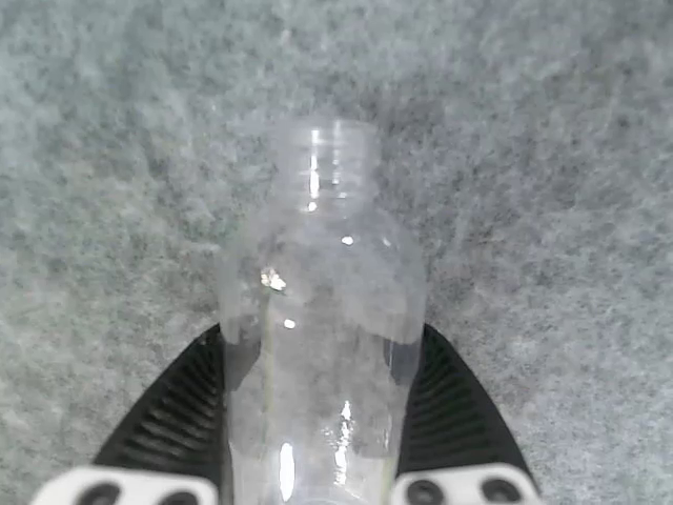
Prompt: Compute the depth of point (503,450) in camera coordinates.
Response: Around 9 centimeters

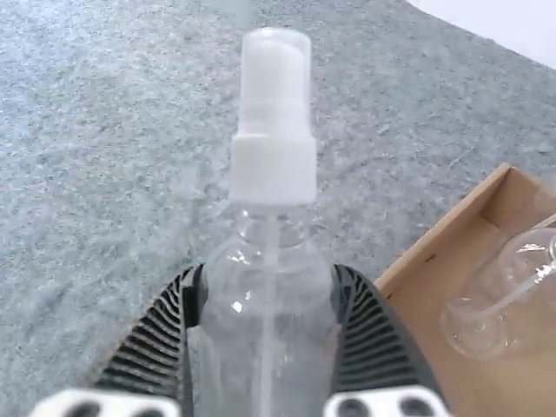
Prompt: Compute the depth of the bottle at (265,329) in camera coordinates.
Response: Around 12 centimeters

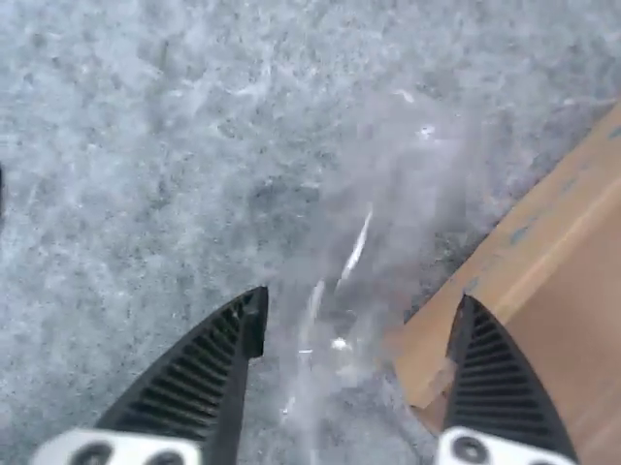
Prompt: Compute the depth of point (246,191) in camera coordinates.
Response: Around 18 centimeters

